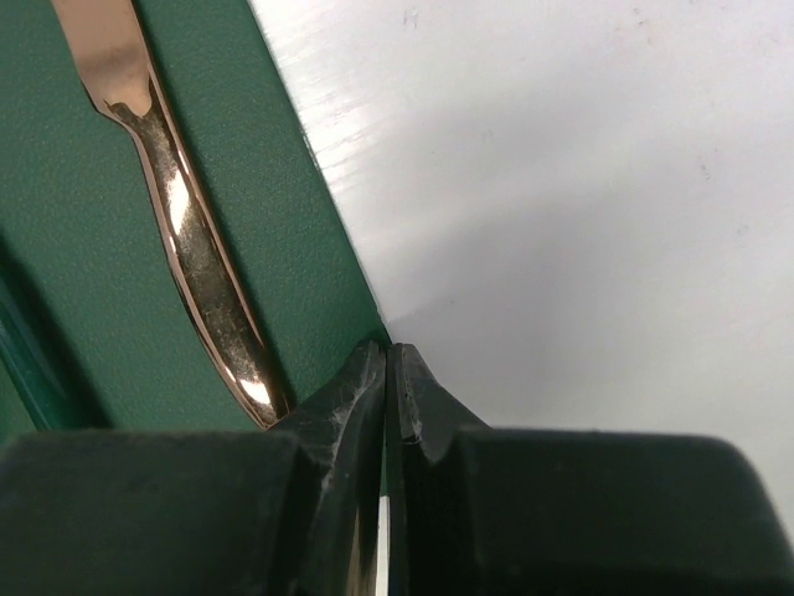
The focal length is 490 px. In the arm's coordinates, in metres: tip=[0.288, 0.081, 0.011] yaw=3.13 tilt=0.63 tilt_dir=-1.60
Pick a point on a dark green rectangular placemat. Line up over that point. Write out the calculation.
Dark green rectangular placemat: pixel (78, 229)
Going straight down, the gripper lands at: (385, 355)
Error right in the image ≈ -0.085 m
Error up in the image ≈ 0.039 m
Image right, in the arm's axes = (cos(yaw), sin(yaw)) = (cos(3.13), sin(3.13)) = (-1.000, 0.012)
Image up, in the arm's axes = (-sin(yaw), cos(yaw)) = (-0.012, -1.000)
Move = error right × image right + error up × image up = -0.085 × (-1.000, 0.012) + 0.039 × (-0.012, -1.000) = (0.085, -0.040) m
Target = tip + move = (0.288, 0.081) + (0.085, -0.040) = (0.373, 0.041) m
Distance to move = √(0.085² + (-0.040)²) = 0.094 m
Lined up before the move (within 0.02 m)? 0.094 ≥ 0.02, so no
